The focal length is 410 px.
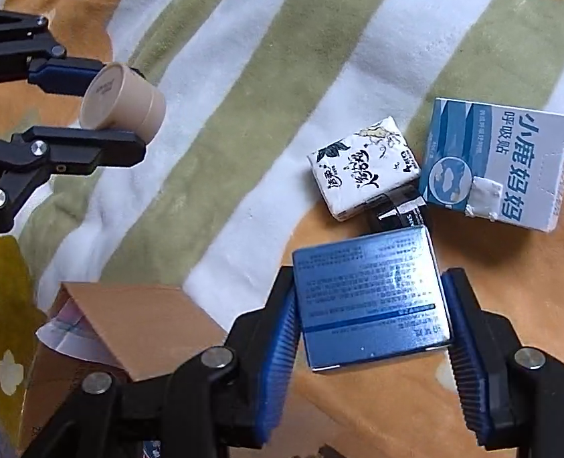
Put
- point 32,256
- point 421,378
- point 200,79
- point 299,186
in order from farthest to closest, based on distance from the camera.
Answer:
1. point 32,256
2. point 200,79
3. point 299,186
4. point 421,378

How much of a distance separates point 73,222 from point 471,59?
349 mm

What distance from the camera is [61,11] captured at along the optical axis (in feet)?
1.157

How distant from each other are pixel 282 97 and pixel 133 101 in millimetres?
138

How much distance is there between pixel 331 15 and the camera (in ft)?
0.860

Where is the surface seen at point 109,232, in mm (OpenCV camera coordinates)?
(-145, 6, 322)

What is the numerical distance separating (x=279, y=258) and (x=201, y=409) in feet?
0.629

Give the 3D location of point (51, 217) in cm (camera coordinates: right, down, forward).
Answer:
(-22.4, -0.4, 35.3)

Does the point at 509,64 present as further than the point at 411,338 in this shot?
Yes

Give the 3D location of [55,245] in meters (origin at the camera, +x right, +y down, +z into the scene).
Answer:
(-0.212, 0.021, 0.342)

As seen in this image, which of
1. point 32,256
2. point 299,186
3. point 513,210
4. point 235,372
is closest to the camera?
point 235,372

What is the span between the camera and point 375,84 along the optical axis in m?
0.256

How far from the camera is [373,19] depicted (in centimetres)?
25.1

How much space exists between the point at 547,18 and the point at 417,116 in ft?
0.395

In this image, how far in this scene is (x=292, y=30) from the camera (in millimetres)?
276

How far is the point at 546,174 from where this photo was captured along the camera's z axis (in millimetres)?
172

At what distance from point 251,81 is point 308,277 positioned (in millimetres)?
218

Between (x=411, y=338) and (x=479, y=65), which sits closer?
(x=411, y=338)

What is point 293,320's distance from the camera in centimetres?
10.7

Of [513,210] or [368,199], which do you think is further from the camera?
[368,199]

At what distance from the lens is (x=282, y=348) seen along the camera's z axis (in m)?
0.096

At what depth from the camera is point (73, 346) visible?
21.4 centimetres

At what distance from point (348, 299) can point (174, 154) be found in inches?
9.38
